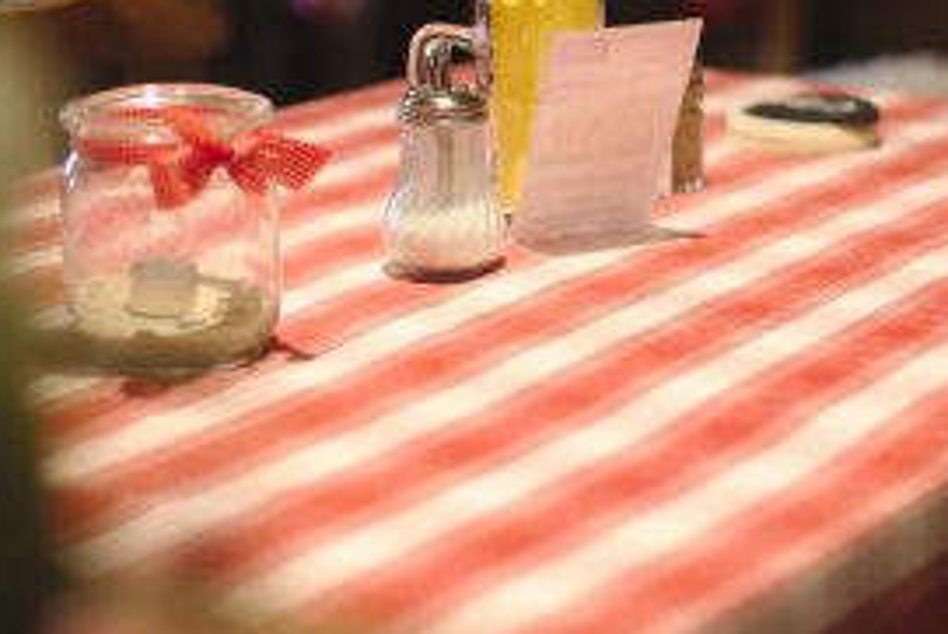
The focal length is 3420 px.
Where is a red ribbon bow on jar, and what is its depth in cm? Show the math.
Location: (215, 155)
Endpoints: (92, 152), (327, 159)
Apparent size = √((327 − 92)² + (159 − 152)²) = 235 px
Physical size ≈ 11.4 cm
Distance = focal length × physical size ÷ apparent size = 3420 × 11.4 ÷ 235 = 165.9 cm
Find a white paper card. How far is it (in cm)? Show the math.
Location: (603, 131)
Endpoints: (550, 246), (652, 22)
Apparent size = √((652 − 550)² + (246 − 22)²) = 246 px
Physical size ≈ 13.6 cm
Distance = focal length × physical size ÷ apparent size = 3420 × 13.6 ÷ 246 = 189.1 cm
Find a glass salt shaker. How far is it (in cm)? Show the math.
Location: (442, 169)
Endpoints: (439, 26), (446, 278)
Apparent size = √((446 − 439)² + (278 − 26)²) = 252 px
Physical size ≈ 13.3 cm
Distance = focal length × physical size ÷ apparent size = 3420 × 13.3 ÷ 252 = 180.5 cm
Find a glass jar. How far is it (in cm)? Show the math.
Location: (169, 229)
Endpoints: (166, 85), (176, 373)
Apparent size = √((176 − 166)² + (373 − 85)²) = 288 px
Physical size ≈ 14.1 cm
Distance = focal length × physical size ÷ apparent size = 3420 × 14.1 ÷ 288 = 167.4 cm
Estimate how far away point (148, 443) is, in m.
1.579
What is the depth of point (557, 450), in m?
1.564
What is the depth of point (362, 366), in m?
1.680
